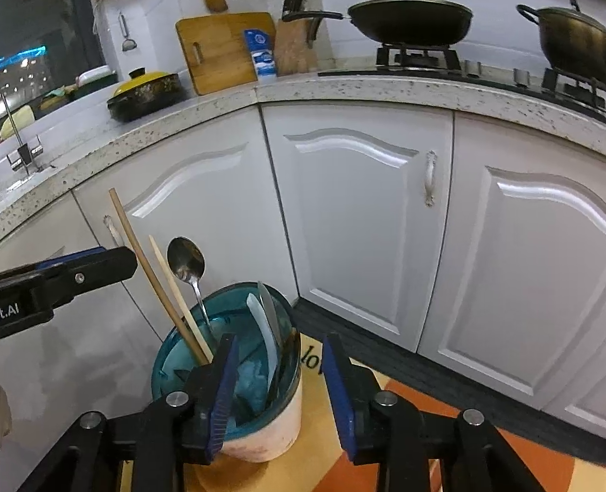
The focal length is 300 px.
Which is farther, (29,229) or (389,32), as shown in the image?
(389,32)

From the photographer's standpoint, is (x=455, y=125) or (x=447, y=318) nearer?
(x=455, y=125)

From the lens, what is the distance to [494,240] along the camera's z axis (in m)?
0.469

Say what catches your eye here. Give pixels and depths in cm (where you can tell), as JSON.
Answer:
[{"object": "cup", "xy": [268, 430], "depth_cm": 16.8}, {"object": "yellow-lidded casserole", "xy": [143, 91], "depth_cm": 68.2}, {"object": "speckled countertop", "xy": [321, 88], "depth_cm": 51.4}, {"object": "cutting board", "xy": [220, 52], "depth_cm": 78.6}, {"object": "metal spoon", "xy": [187, 258], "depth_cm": 22.1}, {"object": "wok", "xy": [409, 19]}]

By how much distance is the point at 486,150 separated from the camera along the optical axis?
400 millimetres

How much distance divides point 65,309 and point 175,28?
90.6 centimetres

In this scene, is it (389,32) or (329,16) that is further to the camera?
(329,16)

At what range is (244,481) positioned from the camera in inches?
8.36

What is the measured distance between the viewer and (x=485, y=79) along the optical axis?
405mm

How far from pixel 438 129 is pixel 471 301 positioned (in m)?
0.372

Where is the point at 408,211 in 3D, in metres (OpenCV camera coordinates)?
(0.215, -0.071, 0.573)

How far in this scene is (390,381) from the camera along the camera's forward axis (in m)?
0.290

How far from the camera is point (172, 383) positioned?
0.676 feet

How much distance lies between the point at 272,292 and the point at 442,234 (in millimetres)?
450

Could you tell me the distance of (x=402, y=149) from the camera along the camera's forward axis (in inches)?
19.97

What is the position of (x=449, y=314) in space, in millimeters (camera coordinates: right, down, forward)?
(355, 156, 634)

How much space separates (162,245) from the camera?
1.883 ft

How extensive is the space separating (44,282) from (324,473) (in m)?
0.269
